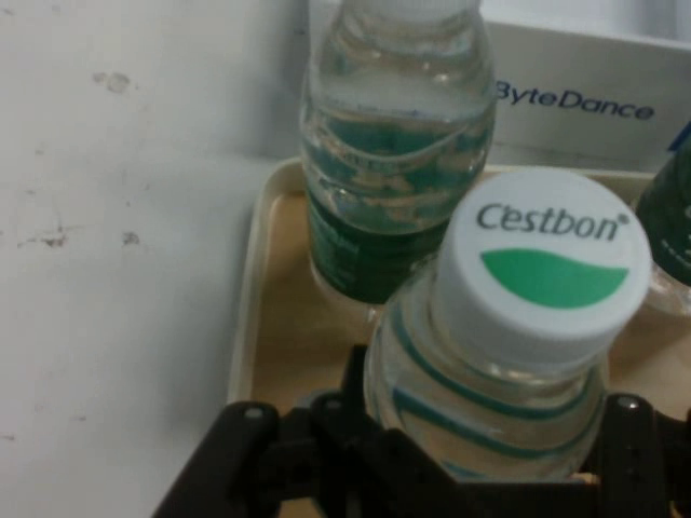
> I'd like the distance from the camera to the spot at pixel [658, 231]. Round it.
Depth: 10in.
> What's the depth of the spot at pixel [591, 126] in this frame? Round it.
Somewhere near 12in.
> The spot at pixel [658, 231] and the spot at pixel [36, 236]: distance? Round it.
Estimated: 11in.
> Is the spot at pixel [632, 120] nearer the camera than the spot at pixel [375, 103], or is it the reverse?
The nearer one is the spot at pixel [375, 103].
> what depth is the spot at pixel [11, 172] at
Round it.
That's 13in.
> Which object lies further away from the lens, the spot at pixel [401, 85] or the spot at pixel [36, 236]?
Looks like the spot at pixel [36, 236].
